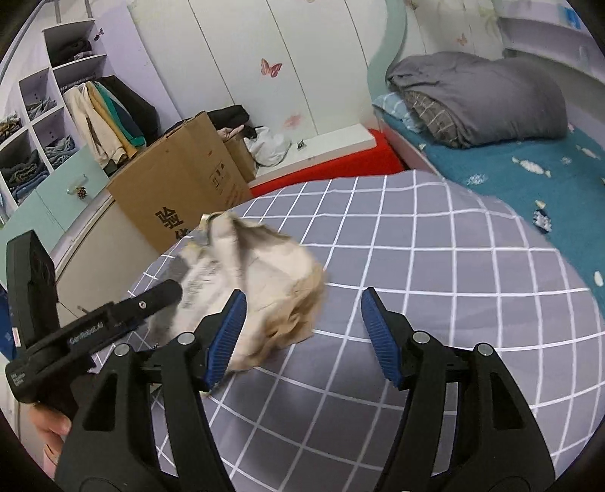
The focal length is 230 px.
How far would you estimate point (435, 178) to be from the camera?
0.685 ft

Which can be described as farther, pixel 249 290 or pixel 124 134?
pixel 124 134

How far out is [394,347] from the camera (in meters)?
0.08

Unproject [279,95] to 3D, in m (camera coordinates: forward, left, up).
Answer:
(1.179, 0.142, 0.791)

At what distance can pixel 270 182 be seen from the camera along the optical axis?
1.18m

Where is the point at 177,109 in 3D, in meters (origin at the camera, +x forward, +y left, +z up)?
(1.158, 0.792, 0.773)

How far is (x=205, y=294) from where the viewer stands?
0.17 meters

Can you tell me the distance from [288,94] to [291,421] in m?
1.41

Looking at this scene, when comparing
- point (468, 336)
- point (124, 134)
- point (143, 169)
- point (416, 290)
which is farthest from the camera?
point (124, 134)

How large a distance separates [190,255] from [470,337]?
0.22 metres

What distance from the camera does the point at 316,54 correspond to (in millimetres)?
1013

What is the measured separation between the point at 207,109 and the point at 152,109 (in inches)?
13.86

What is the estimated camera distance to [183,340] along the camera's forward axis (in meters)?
0.07

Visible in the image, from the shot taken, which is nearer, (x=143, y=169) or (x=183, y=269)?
(x=183, y=269)

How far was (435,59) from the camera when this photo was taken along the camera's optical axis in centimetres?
81.3

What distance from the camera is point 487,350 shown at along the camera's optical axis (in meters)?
0.06

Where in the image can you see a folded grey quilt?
(484, 98)

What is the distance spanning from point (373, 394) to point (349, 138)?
1.22m

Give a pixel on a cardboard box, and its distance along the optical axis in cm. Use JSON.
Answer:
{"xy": [182, 182], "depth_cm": 73.8}
